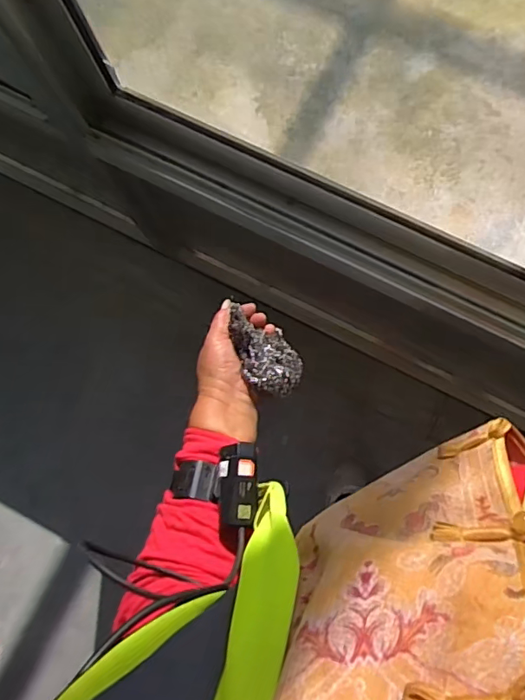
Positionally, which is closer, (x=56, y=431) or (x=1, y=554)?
(x=1, y=554)

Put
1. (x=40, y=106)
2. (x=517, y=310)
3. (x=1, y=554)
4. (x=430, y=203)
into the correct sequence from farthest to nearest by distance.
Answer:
1. (x=430, y=203)
2. (x=1, y=554)
3. (x=40, y=106)
4. (x=517, y=310)

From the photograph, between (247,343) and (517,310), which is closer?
(247,343)

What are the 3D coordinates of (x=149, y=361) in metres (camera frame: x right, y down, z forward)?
(-0.365, 0.038, 1.665)

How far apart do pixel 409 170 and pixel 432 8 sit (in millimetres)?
500

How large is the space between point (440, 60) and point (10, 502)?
5.416ft

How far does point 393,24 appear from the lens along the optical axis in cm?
143.2

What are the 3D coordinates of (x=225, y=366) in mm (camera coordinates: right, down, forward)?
(-37, 17, 515)

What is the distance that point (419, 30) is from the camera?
1.419m

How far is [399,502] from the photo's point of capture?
28.8 centimetres

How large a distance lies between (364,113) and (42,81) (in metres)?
0.983

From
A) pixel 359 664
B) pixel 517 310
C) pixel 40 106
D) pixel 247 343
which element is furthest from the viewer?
pixel 40 106

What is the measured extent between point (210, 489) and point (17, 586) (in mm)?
1058

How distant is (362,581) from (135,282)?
1.544 meters

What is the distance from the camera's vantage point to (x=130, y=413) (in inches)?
62.51

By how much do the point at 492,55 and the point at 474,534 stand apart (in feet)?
5.233

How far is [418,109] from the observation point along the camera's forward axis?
1.433 meters

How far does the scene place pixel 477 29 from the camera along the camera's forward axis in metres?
1.464

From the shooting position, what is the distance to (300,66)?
1.466 meters

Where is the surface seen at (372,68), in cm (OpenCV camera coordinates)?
(30.9, -78.7, 144.3)

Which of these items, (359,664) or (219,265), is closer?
(359,664)

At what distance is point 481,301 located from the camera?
28.67 inches

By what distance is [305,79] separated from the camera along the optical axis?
1.462m
